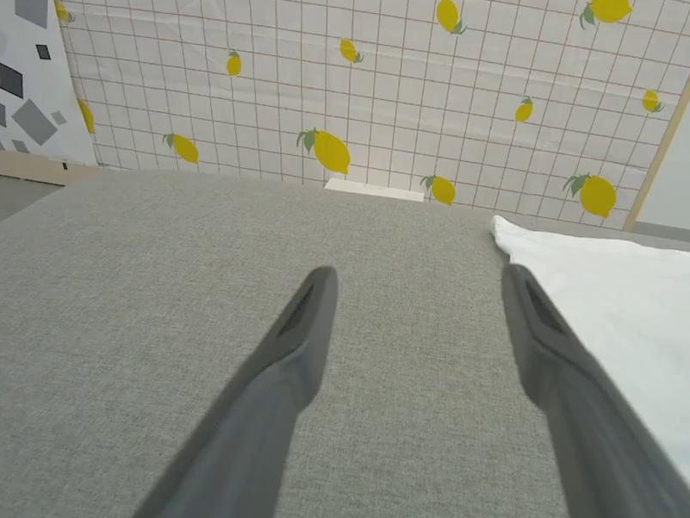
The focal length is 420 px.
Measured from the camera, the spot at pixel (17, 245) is 0.354 m away.
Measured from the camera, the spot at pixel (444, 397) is 0.227 m away.
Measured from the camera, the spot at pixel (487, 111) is 0.818 m away.
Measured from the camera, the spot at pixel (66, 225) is 0.378 m away.
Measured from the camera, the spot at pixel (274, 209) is 0.399 m away.
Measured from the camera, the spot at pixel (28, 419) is 0.223 m away.
